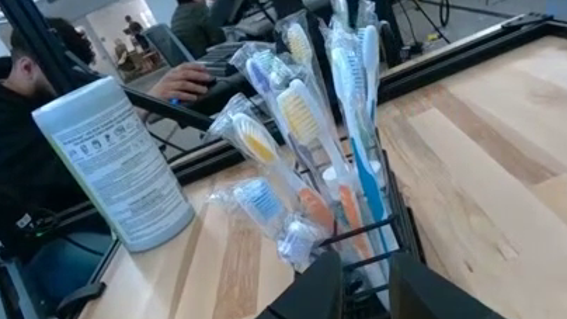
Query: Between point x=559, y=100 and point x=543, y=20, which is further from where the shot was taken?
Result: Point x=543, y=20.
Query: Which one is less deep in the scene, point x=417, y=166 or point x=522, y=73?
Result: Point x=417, y=166.
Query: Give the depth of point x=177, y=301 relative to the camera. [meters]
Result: 0.473 meters.
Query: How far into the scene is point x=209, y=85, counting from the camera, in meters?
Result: 1.178 meters.
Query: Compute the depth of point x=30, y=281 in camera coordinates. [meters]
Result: 1.031 meters.
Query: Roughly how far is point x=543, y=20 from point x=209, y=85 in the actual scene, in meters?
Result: 0.759 meters.
